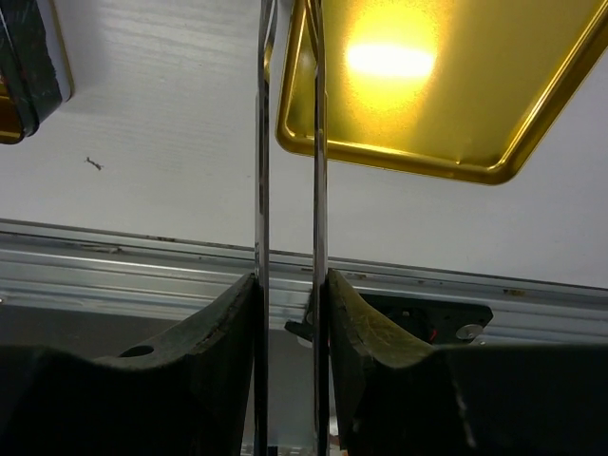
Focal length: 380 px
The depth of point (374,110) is 9.7 inches.
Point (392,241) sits 13.2 inches from the camera.
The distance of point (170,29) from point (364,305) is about 7.8 inches.
